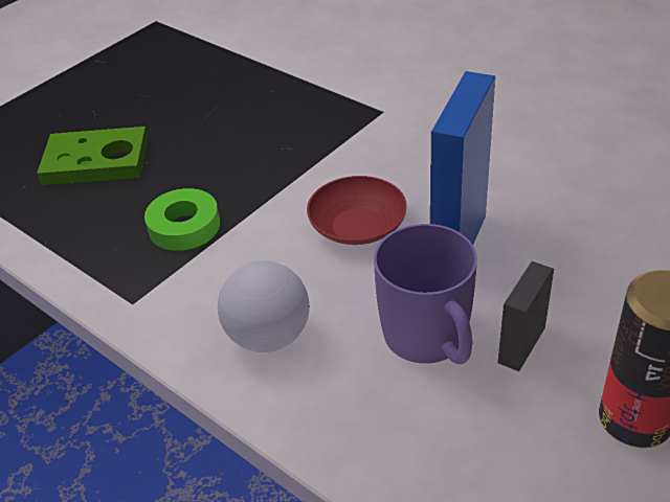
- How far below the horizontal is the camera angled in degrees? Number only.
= 43
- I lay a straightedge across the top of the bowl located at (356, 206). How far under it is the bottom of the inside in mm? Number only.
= 22
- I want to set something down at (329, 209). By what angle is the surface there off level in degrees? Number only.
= 35
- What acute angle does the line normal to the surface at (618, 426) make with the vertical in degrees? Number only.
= 90
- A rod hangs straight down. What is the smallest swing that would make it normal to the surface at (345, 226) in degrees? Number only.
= 0
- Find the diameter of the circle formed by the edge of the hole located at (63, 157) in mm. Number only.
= 14
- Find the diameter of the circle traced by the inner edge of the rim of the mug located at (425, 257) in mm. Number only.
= 75
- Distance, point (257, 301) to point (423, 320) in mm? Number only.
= 128
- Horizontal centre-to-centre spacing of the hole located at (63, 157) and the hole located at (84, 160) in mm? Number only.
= 25
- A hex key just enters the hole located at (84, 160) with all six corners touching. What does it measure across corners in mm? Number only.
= 16
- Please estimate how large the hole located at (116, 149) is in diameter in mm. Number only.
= 34
